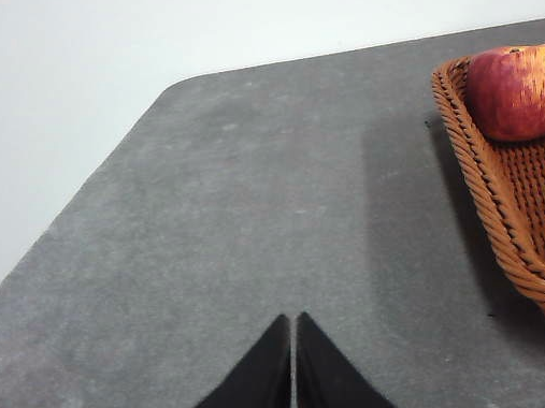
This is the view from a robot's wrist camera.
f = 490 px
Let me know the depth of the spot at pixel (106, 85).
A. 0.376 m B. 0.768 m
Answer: B
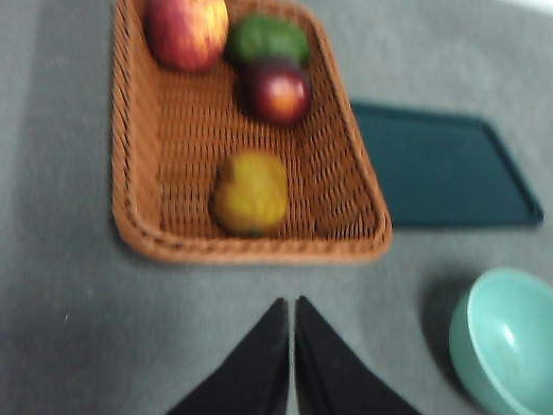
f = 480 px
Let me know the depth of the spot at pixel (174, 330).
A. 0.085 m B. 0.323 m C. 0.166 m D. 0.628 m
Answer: B
